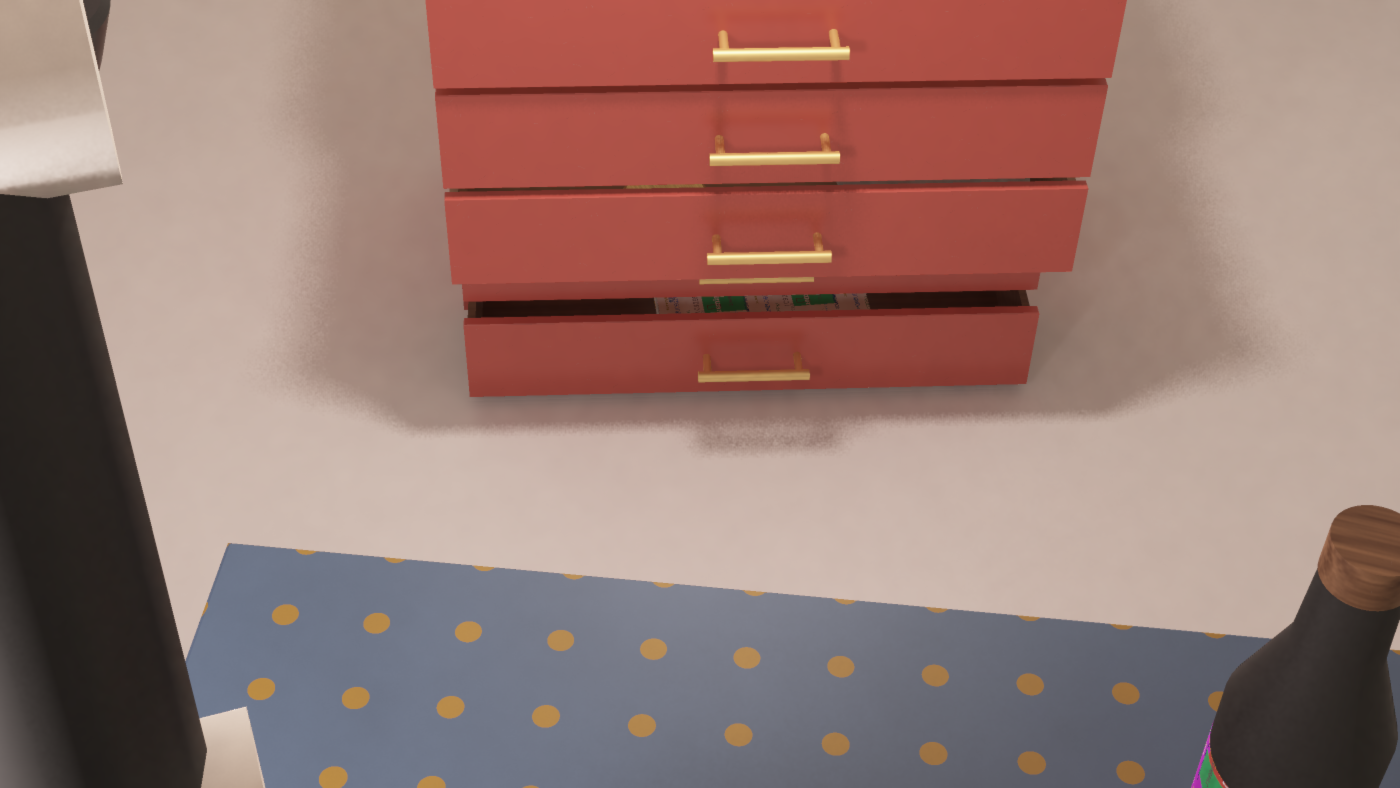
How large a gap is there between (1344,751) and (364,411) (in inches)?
59.44

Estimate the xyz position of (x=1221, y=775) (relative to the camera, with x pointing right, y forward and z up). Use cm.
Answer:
(18.4, 70.1, -13.5)

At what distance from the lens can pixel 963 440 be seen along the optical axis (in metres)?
2.048

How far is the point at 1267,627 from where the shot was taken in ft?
6.165

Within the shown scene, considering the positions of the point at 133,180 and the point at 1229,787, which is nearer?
the point at 1229,787

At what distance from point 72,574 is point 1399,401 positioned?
182.5 cm

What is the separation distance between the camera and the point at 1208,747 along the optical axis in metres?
0.712

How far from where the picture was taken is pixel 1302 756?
668 millimetres

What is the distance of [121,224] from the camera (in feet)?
7.442

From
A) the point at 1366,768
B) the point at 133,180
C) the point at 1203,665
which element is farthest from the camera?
the point at 133,180

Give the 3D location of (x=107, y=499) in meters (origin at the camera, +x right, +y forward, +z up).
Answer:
(-0.155, 0.518, -0.028)

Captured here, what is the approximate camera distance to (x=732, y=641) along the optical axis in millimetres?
886

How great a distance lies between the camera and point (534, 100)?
5.619ft

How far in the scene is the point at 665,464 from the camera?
2.016 meters

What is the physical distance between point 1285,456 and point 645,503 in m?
0.660

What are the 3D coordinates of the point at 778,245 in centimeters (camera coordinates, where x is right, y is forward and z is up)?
(7.3, 184.0, 13.8)

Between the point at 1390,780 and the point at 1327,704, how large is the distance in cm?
20.9

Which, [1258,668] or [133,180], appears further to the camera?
[133,180]

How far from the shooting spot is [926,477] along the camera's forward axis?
2.010 m

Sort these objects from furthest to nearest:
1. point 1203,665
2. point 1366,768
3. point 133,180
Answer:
1. point 133,180
2. point 1203,665
3. point 1366,768

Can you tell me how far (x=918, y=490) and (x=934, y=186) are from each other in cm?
34.2

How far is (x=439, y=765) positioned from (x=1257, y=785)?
0.339 m
